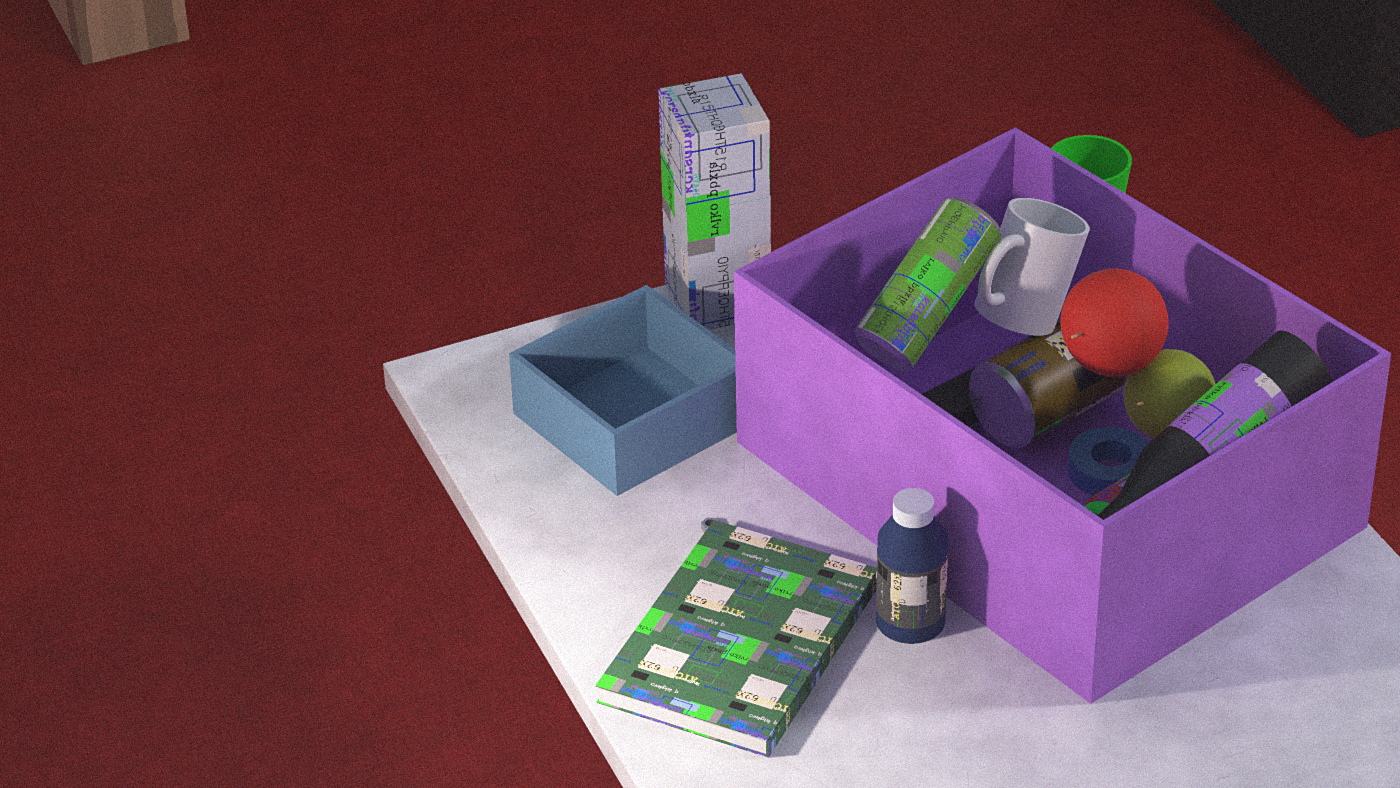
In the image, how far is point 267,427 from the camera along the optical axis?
379.2 cm

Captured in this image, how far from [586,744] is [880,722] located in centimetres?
102.4

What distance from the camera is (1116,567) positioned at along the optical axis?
2331mm

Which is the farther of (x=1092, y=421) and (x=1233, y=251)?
(x=1233, y=251)

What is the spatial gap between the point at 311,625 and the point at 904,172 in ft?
3.512

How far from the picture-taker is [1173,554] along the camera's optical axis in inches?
93.45

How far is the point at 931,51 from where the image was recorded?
4.388m

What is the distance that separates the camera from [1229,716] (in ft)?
7.828

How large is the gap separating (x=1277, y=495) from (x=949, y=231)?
32.4 cm

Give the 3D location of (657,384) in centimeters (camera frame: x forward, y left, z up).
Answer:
(270.0, 3.5, 0.8)

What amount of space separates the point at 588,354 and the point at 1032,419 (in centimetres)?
37.5

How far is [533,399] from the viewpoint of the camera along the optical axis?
8.661 ft

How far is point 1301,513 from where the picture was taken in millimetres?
2468

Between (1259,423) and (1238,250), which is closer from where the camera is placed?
(1259,423)

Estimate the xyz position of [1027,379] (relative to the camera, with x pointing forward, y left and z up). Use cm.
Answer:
(257.5, -25.6, 1.1)

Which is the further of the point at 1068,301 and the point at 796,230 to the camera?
the point at 796,230

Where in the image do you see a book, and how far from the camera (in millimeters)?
[738, 638], 2436 millimeters

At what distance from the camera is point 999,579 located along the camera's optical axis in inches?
95.49
